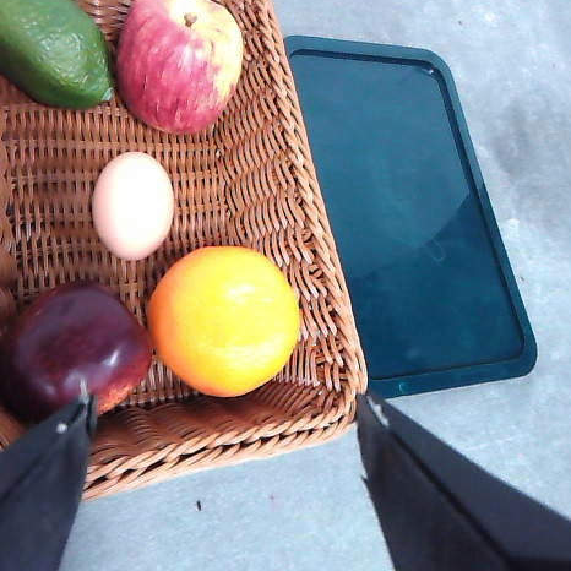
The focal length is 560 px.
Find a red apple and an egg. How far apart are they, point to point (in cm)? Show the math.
Red apple: pixel (181, 41), depth ~ 29.1 cm
Egg: pixel (132, 206), depth ~ 28.8 cm
Gap across the image ~ 9.0 cm
Depth gap = 29.1 - 28.8 = 0.3 cm
Total distance = sqrt(gap across the image**2 + depth gap**2) = sqrt(9.0**2 + 0.3**2) = 9.0 cm
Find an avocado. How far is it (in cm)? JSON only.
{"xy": [39, 41], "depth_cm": 28.7}
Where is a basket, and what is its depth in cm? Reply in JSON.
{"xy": [12, 163], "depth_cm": 31.2}
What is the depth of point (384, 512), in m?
0.110
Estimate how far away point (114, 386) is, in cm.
24.5
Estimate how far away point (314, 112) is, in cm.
41.0
